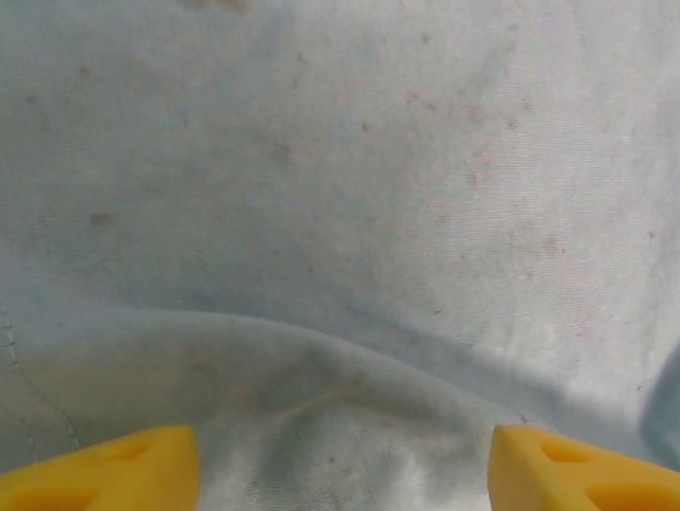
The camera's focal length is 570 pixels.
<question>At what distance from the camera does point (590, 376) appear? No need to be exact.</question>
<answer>14 centimetres</answer>
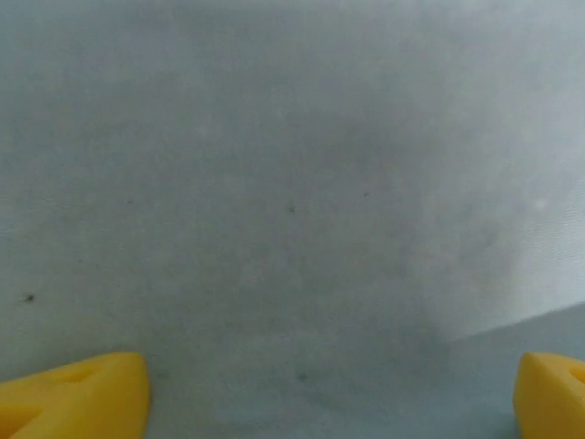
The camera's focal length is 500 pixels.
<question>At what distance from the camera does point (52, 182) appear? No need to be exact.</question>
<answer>9 centimetres</answer>
